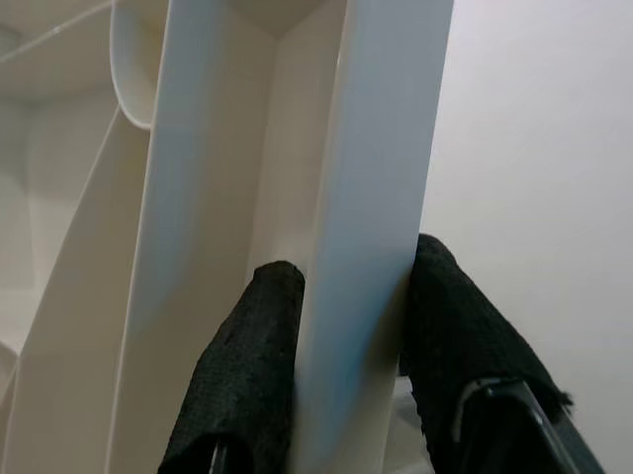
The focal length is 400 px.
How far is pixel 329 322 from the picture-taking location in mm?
69

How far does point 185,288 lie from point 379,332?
0.175 ft

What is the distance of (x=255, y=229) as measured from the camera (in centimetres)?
11.8

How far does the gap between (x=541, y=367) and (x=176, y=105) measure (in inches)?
3.78

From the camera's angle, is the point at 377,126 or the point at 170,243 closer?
the point at 377,126

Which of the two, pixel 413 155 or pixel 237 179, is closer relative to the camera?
pixel 413 155

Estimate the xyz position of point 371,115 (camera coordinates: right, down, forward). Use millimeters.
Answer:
(9, -22, 72)

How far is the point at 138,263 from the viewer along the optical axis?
0.317 feet

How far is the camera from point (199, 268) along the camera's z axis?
107 millimetres

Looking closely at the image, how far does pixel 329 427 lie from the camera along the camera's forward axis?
0.235ft

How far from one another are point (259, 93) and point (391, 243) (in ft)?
0.219

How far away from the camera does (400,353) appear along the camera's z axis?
0.080 metres

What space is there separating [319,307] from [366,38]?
4.8 cm

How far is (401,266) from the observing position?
0.256 ft

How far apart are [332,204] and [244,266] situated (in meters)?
0.056

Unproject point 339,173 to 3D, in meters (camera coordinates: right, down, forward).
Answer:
(0.003, -0.011, 0.069)

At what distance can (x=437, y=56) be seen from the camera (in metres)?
0.082

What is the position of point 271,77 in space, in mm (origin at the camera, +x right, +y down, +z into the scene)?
(-14, -47, 119)

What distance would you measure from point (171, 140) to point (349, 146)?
52mm

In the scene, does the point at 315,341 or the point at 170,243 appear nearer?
the point at 315,341

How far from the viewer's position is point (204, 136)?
4.18 inches
